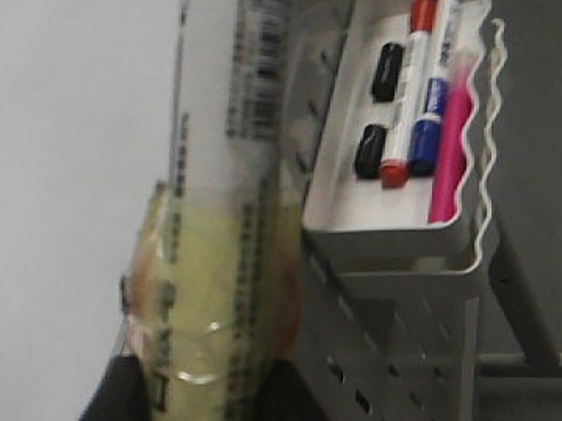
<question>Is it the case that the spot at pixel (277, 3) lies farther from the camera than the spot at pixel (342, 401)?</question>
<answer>nope</answer>
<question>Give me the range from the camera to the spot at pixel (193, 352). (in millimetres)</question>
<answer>around 100 mm</answer>
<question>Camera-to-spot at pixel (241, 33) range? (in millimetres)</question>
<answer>around 92 mm</answer>
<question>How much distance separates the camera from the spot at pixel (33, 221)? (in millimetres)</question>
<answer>around 237 mm</answer>
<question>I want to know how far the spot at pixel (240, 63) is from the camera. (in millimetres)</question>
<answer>around 94 mm</answer>
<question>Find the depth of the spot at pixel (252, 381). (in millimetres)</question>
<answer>around 105 mm</answer>
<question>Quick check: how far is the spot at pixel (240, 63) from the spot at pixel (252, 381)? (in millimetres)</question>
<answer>around 43 mm</answer>
